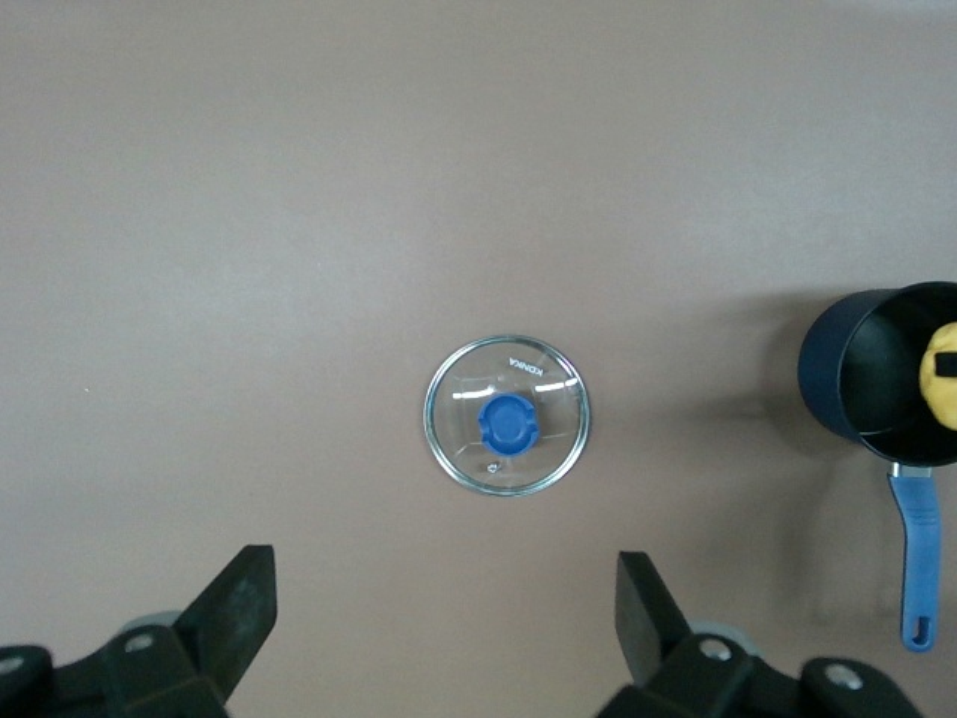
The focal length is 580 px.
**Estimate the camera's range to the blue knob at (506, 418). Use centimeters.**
It's about 56.1cm away.

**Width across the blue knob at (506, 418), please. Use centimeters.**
Close to 5.3cm.

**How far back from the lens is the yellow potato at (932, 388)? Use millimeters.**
The camera is 455mm from the yellow potato at (932, 388).

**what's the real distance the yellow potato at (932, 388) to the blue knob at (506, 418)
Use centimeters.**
approx 35.2cm

